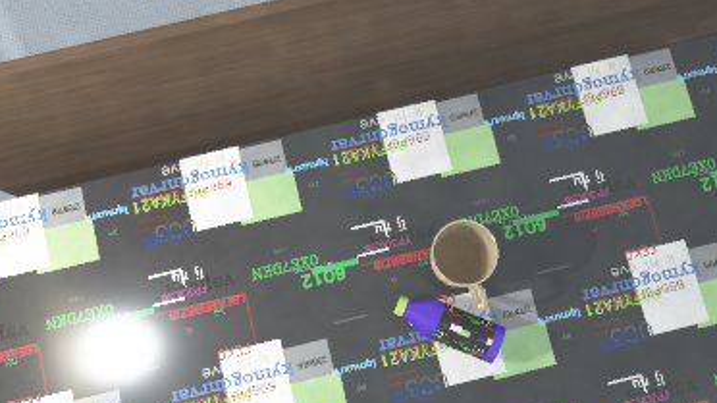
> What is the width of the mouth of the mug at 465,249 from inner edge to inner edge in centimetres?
9.2
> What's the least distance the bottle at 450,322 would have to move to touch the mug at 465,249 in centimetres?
1.3
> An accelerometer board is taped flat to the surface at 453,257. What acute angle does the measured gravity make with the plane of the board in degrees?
90
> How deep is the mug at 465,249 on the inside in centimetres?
9.6
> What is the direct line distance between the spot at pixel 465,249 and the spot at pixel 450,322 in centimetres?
13.3
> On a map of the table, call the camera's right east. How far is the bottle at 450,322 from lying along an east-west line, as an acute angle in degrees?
23
